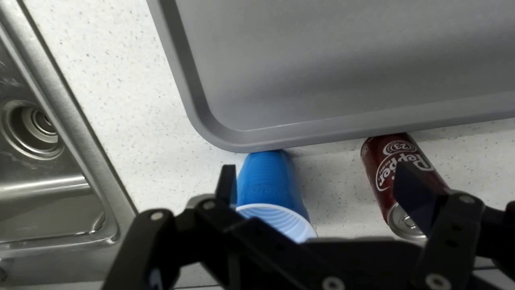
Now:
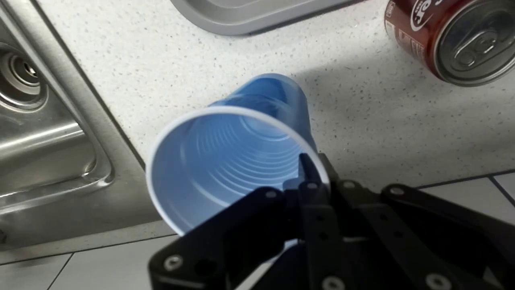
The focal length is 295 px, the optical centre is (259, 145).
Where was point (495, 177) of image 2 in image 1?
hidden
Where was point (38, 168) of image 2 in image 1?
[46, 216]
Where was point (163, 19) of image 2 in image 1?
[183, 130]
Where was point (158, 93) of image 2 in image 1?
[170, 180]
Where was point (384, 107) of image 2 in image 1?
[358, 211]
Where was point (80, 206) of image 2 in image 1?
[82, 258]
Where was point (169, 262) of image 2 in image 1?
on the gripper
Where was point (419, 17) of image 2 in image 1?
[381, 180]
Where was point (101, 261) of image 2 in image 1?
out of view
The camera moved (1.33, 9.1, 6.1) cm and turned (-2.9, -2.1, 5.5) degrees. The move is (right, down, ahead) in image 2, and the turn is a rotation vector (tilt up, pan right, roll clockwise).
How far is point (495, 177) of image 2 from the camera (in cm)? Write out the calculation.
In image 1: hidden, so can't triangulate
Depth by eye: about 34.2 cm
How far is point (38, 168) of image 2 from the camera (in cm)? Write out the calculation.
In image 1: (46, 216)
Lens distortion: small
Corrected for the turn = (46, 216) rotated by (2.9, 2.1, -5.5) degrees = (71, 218)
Parallax in y = 218 - 168 = 50 px
Pixels from centre = 218 - 145 = 73 px
Depth = (focal length * move down - pixels from centre * move ahead) / parallax = (295 * 9.1 - 73 * 6.1) / 50 = (2684.5 - 445.3) / 50 = 2239.2 / 50 = 44.8 cm
